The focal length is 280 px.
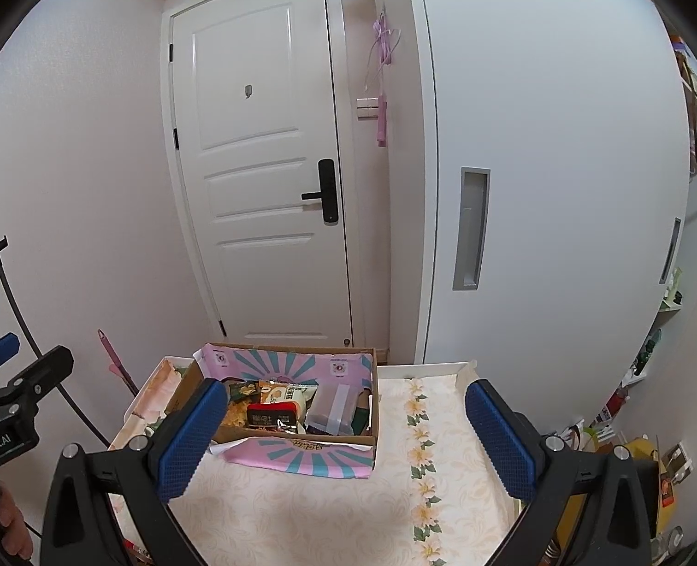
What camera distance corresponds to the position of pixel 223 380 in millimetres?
500

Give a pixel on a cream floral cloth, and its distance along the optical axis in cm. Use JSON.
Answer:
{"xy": [321, 521], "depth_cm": 27.1}

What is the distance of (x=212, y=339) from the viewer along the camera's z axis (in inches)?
58.93

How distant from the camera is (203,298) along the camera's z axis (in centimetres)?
141.4

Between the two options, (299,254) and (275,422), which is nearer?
(275,422)

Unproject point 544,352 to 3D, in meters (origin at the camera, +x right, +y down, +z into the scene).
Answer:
(0.439, 0.147, 0.508)

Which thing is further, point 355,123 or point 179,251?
point 179,251

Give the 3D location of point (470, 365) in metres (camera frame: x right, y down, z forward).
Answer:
(0.210, 0.139, 0.440)

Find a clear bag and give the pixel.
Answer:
(332,404)

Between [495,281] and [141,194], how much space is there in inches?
50.29

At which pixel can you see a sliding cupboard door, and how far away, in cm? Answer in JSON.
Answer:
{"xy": [551, 194], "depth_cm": 35.6}

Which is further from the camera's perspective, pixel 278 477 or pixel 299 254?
pixel 299 254

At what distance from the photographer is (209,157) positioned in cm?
108.0

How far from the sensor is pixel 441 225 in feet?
1.305

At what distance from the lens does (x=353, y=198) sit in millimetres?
1154

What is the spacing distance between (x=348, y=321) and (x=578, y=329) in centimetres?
110.9

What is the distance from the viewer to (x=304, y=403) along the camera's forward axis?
0.416m

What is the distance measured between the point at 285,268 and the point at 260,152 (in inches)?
21.78

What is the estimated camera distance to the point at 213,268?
134.5 centimetres

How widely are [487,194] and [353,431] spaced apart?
0.415 meters
